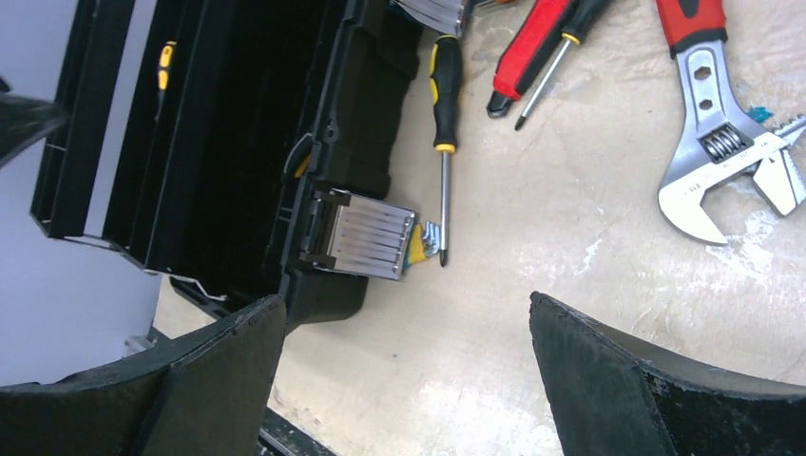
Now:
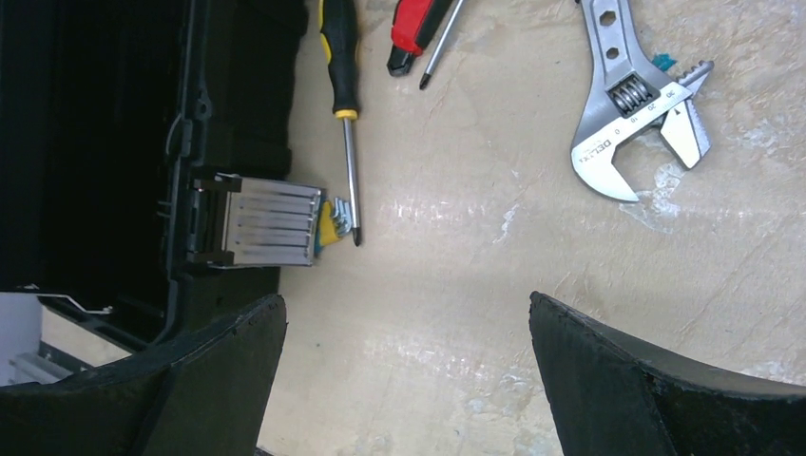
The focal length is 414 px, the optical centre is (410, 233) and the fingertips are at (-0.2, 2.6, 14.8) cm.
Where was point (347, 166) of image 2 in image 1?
[441, 194]
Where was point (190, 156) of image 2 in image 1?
[315, 171]
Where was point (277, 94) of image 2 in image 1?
[385, 128]
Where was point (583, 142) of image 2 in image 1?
[670, 184]
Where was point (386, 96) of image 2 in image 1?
[483, 134]
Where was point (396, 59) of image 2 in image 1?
[495, 103]
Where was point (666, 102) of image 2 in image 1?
[760, 150]
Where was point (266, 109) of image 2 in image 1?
[375, 140]
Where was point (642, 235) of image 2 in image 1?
[729, 278]
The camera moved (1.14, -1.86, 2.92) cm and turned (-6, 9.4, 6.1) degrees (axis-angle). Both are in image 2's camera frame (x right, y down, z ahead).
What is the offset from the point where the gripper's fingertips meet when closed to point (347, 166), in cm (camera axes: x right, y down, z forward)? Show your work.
Match in image 1: (441, 194)
Lens distortion: small
Corrected for the turn = (441, 194) rotated by (6, -9.4, -6.1) degrees = (366, 150)
Shift in x = 366 − 347 = 19 px
Pixels from centre = 366 − 410 = -44 px
Depth = (focal length × move right − pixels from centre × move ahead) ÷ shift = (414 × 1.14 − (-44) × 2.92) ÷ 19 = (471.96 − (-128.48)) ÷ 19 = 600.44 ÷ 19 = 31.6 cm
Right of the camera = (x − centre x) × depth ÷ focal length = (347 − 410) × 31.6 ÷ 414 = -4.8 cm
Down from the camera = (y − centre y) × depth ÷ focal length = (166 − 233) × 31.6 ÷ 414 = -5.1 cm
From the fingertips = (right, down, depth) − fingertips = (-4.8, -5.1, 31.6) − (-0.2, 2.6, 14.8) = (-4.6, -7.7, 16.8) cm
Between the fingers? no
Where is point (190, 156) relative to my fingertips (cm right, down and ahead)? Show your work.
Match in image 1: (315, 171)
Lens distortion: small
Corrected for the turn = (315, 171) rotated by (6, -9.4, -6.1) degrees = (228, 136)
Shift in x = 228 − 190 = 38 px
Pixels from centre = 228 − 410 = -182 px
Depth = (focal length × move right − pixels from centre × move ahead) ÷ shift = (414 × 1.14 − (-182) × 2.92) ÷ 38 = (471.96 − (-531.44)) ÷ 38 = 1003.4 ÷ 38 = 26.4 cm
Right of the camera ≈ -14.2 cm
Down from the camera ≈ -5.0 cm
From the fingertips = (right, down, depth) − fingertips = (-14.2, -5.0, 26.4) − (-0.2, 2.6, 14.8) = (-14.0, -7.6, 11.6) cm
Between the fingers? no
